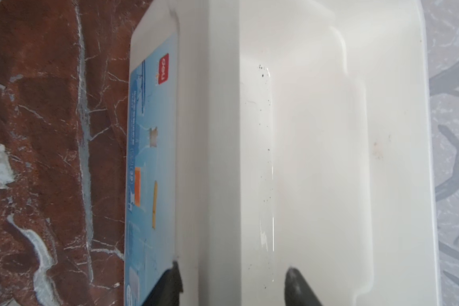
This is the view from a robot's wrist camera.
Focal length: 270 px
Relative to the gripper, how far over to the left or right is the blue label at pixel (149, 149)?
left 2.1 inches
How far does the TCP still need to travel forward to reach the level of the blue label at pixel (149, 149)?
3.8 inches
